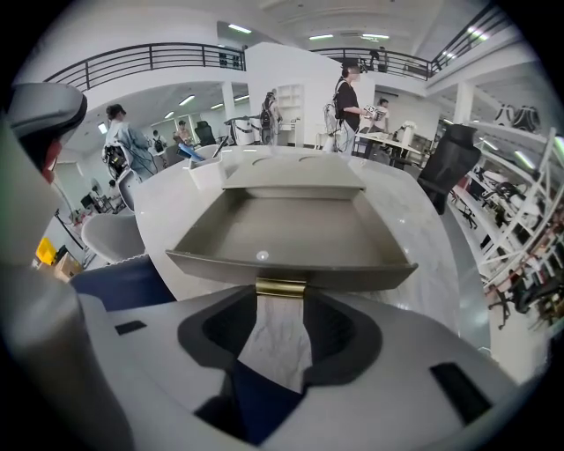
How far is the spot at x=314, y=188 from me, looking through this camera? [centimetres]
21.0 cm or so.
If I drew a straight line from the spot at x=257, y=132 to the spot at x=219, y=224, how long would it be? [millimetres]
About 4795 mm.
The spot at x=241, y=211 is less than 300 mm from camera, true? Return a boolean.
True
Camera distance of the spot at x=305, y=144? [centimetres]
379.3 cm from the camera.
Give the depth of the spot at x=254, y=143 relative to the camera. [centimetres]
The depth is 392.6 cm.
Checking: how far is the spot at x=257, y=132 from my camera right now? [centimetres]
Approximately 387.9 cm.
